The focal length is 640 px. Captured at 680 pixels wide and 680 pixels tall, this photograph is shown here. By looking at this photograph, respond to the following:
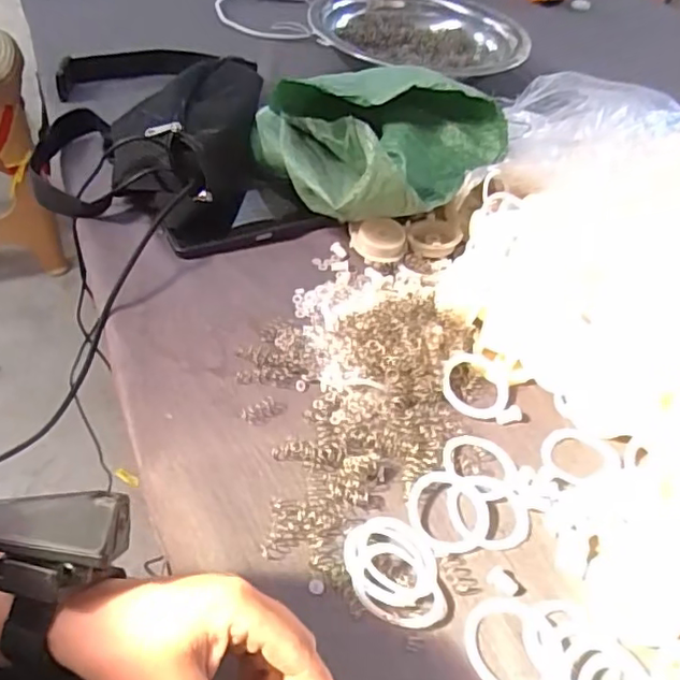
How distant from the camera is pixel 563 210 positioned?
2.072 feet

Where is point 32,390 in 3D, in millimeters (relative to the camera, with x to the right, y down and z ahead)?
(-661, 109, 1288)

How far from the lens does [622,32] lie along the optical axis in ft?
4.181

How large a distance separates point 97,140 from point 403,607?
0.628 meters

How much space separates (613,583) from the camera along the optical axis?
423 millimetres

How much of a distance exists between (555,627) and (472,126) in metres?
0.480

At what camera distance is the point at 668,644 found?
39.6cm

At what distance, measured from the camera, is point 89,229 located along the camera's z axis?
0.598 meters

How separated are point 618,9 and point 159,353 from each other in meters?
1.197

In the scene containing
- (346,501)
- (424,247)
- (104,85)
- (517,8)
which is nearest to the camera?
(346,501)

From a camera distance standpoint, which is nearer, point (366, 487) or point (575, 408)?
point (366, 487)

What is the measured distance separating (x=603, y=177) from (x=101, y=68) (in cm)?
63.2

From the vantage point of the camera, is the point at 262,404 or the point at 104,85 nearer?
the point at 262,404

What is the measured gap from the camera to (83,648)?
0.257 meters

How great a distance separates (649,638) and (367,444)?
0.199 metres

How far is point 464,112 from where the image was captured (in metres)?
0.668

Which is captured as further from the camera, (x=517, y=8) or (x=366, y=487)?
(x=517, y=8)

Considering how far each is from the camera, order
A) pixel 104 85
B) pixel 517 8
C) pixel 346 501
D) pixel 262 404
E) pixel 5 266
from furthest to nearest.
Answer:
pixel 5 266 > pixel 517 8 > pixel 104 85 > pixel 262 404 > pixel 346 501

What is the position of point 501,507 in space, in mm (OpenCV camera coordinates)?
(106, 114, 450)

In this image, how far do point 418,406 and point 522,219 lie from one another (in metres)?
0.232

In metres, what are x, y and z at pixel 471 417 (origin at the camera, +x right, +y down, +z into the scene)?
(0.096, 0.059, 0.502)

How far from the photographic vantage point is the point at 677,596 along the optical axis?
416mm

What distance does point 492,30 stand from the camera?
3.220ft
